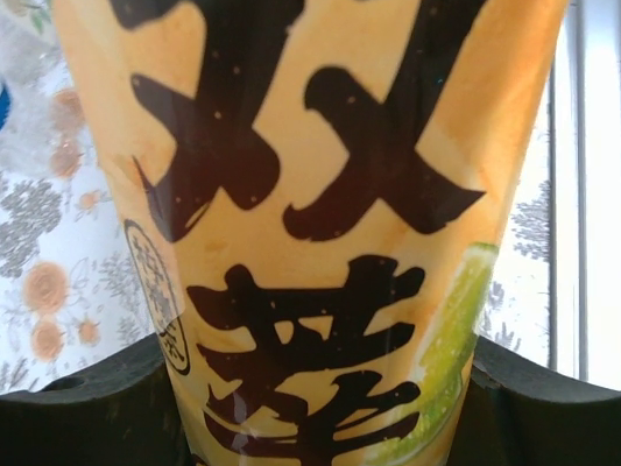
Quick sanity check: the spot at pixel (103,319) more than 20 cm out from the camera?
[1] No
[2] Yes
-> [2]
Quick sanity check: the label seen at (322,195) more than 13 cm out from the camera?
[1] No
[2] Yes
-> [1]
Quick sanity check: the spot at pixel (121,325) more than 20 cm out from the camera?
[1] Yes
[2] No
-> [1]
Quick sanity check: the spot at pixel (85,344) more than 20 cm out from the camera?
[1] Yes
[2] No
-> [1]
